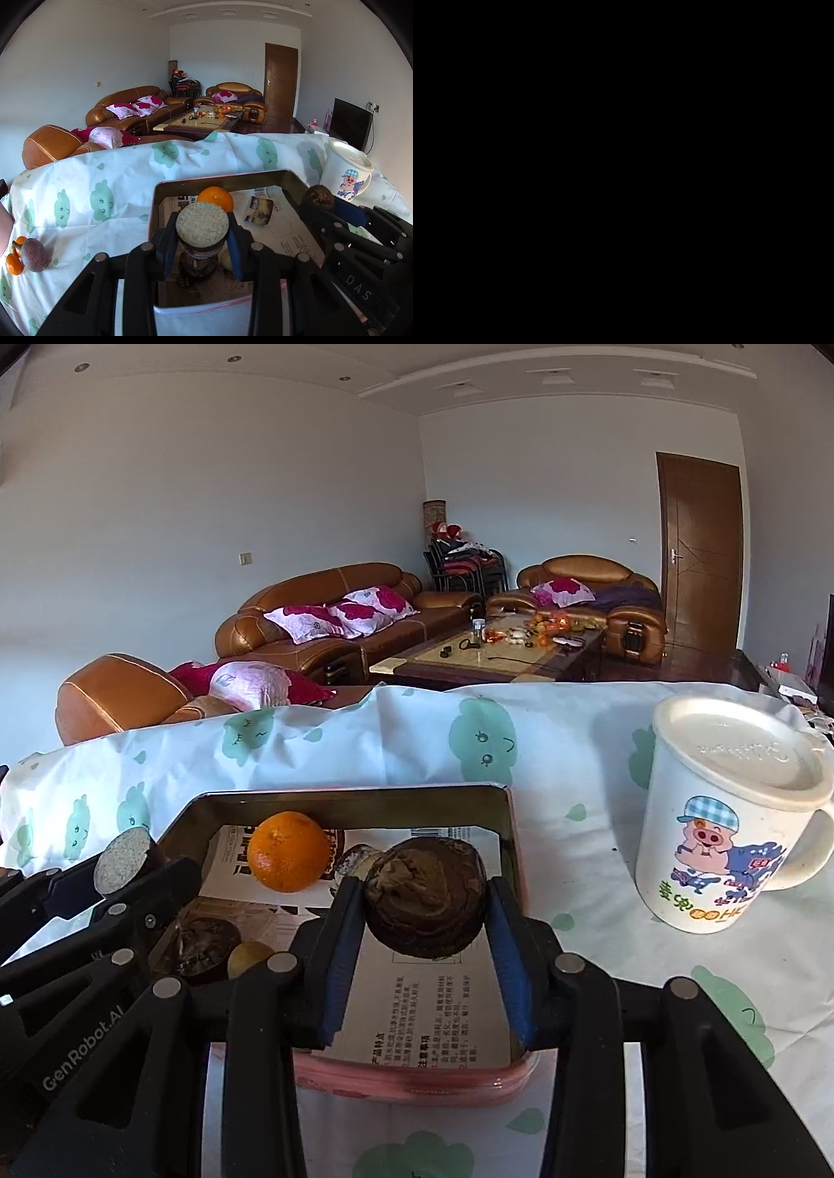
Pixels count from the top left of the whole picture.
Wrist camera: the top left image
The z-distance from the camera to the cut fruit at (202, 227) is 9.6 cm.
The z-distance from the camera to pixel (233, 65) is 333.3 cm.
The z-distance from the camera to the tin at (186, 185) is 20.5 cm.
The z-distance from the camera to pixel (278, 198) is 22.8 cm.
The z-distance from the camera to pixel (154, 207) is 16.9 cm.
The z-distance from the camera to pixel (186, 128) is 148.9 cm.
